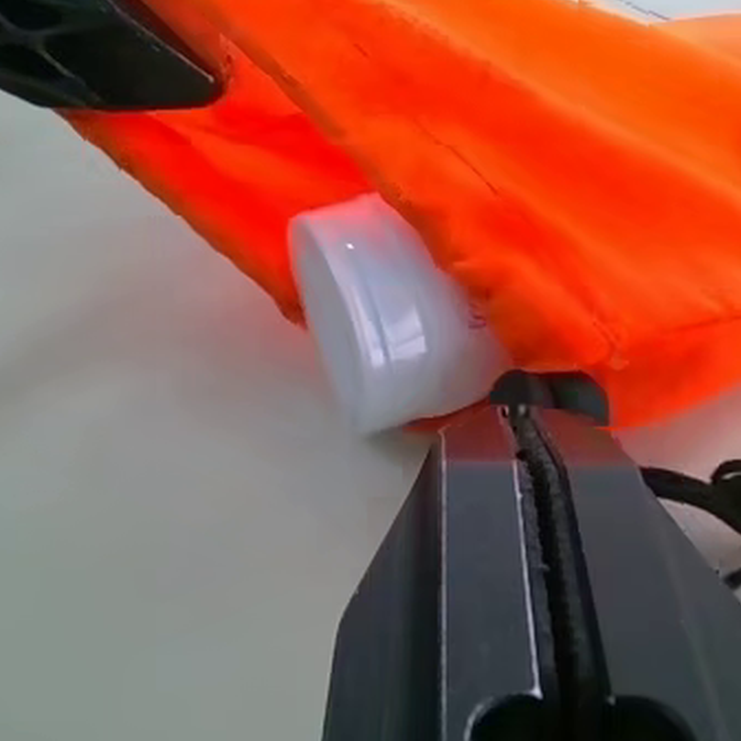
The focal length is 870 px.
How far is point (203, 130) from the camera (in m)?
0.15
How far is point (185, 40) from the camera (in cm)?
14.0
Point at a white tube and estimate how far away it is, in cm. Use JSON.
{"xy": [374, 324], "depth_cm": 13.3}
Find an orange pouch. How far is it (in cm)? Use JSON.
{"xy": [612, 170], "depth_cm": 14.7}
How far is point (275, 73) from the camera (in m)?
0.13
